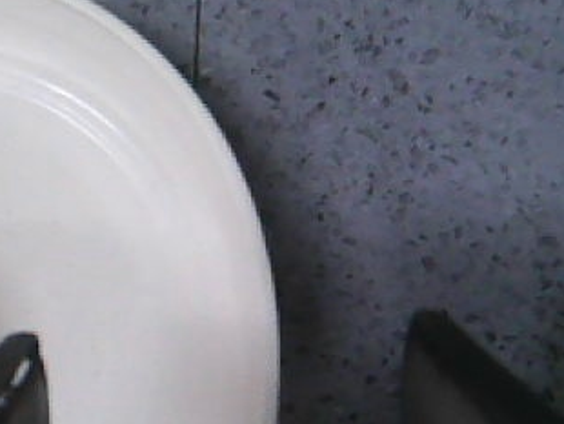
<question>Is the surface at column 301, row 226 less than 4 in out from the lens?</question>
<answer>No.</answer>
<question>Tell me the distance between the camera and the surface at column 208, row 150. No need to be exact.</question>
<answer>Approx. 7 in.</answer>
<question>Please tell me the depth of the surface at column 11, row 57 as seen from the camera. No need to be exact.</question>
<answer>Approx. 8 in.</answer>
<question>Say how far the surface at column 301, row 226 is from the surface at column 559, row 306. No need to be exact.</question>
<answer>Approx. 2 in.</answer>
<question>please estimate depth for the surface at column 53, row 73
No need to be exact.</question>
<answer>Approx. 8 in.</answer>
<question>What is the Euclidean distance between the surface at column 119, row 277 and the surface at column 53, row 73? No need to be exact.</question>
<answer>Approx. 2 in.</answer>
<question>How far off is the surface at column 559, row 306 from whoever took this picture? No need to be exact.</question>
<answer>Approx. 7 in.</answer>
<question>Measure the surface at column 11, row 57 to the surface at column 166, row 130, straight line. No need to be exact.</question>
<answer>Approx. 2 in.</answer>
